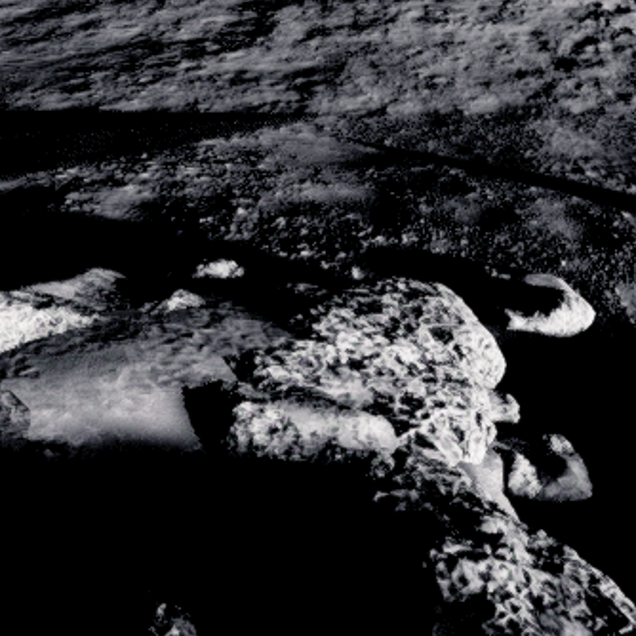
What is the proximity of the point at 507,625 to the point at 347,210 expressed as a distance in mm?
4680

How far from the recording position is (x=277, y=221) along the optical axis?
522 centimetres

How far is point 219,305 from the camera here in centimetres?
285

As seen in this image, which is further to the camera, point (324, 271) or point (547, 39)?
point (547, 39)

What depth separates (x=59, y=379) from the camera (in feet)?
7.07

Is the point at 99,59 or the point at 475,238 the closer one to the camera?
the point at 475,238

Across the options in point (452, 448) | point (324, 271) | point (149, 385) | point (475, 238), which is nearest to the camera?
point (149, 385)

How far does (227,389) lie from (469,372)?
1257 millimetres

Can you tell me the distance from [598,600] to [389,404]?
108 cm

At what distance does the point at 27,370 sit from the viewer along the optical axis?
218 centimetres

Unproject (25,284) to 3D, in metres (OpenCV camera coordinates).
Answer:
(-1.15, -0.13, 2.62)

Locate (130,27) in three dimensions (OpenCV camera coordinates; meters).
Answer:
(-3.38, -5.39, 11.90)

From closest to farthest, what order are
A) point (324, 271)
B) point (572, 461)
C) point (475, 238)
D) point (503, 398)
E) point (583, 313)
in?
point (572, 461), point (503, 398), point (583, 313), point (324, 271), point (475, 238)

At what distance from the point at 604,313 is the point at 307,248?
2362 millimetres

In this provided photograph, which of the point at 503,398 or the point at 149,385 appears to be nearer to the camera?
the point at 149,385

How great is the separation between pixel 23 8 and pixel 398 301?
12.0m

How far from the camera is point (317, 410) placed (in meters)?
2.22

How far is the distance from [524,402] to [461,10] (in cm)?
1404

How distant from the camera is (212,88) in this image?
9.70 metres

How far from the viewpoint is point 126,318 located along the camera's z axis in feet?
8.33

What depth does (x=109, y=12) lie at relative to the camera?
487 inches

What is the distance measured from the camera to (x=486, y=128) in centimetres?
895

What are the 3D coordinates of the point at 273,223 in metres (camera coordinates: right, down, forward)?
(-0.34, -0.79, 5.17)
